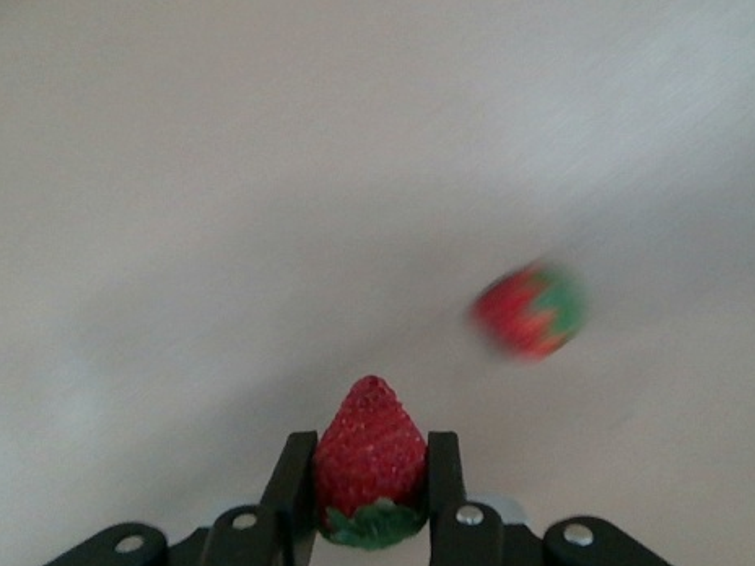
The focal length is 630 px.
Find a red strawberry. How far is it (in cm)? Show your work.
Position in the image: (368, 461)
Opposite edges: (370, 376), (370, 548)
Size in pixels = 548 - 376 = 172 px
Actual size: about 4.2 cm
Depth = focal length * actual size / size in pixels = 630 * 4.2 / 172 = 15.4 cm
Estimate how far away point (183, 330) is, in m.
0.253
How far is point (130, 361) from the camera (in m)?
0.256
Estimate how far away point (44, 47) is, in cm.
25.0
